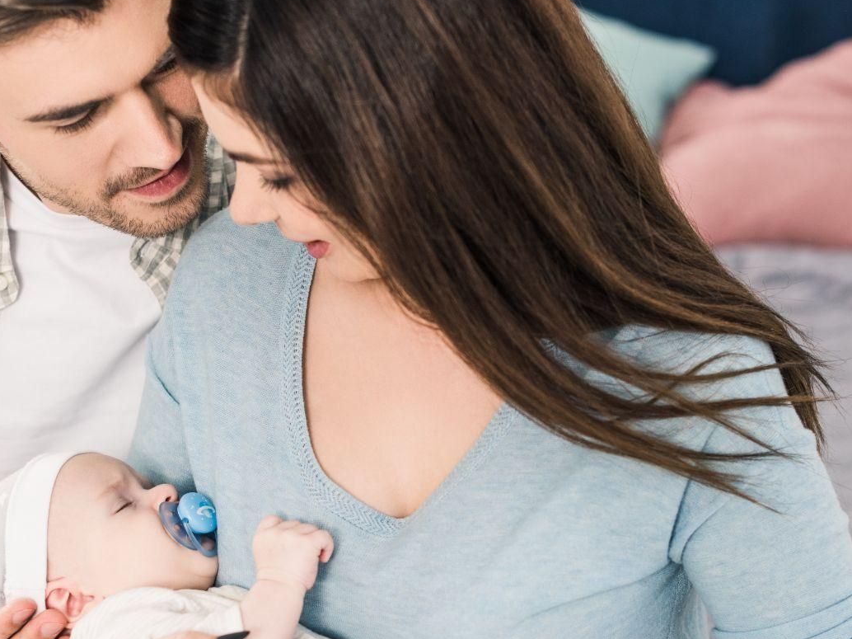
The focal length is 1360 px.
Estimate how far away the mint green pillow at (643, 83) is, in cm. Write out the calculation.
Edge pixels: (579, 8), (655, 143)
True size: about 34.1 cm
Size in pixels = sqrt((655 - 579)^2 + (143 - 8)^2) = 155 px
Distance = focal length * true size / size in pixels = 1360 * 34.1 / 155 = 299.2 cm
